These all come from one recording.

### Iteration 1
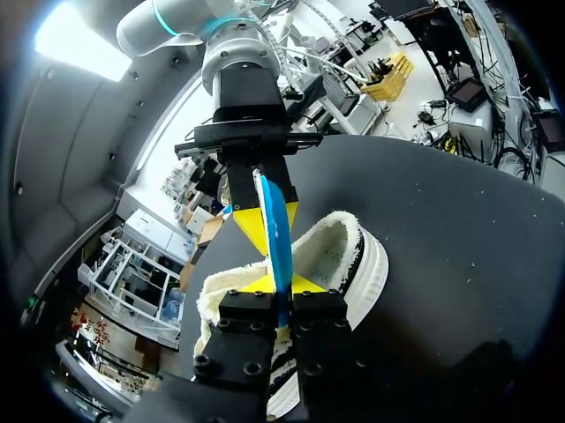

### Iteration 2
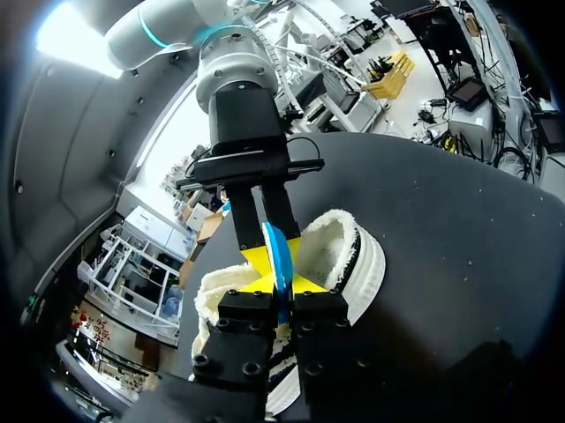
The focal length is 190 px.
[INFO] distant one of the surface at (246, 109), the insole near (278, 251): the surface at (246, 109)
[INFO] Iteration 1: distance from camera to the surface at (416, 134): 109 cm
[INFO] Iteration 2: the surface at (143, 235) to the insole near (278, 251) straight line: 429 cm
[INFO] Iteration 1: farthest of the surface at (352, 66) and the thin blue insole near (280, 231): the surface at (352, 66)
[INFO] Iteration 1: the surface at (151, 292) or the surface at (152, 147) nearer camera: the surface at (151, 292)
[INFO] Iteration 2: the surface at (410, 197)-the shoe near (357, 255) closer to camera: the shoe near (357, 255)
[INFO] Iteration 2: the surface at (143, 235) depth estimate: 312 cm
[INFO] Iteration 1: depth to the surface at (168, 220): 404 cm
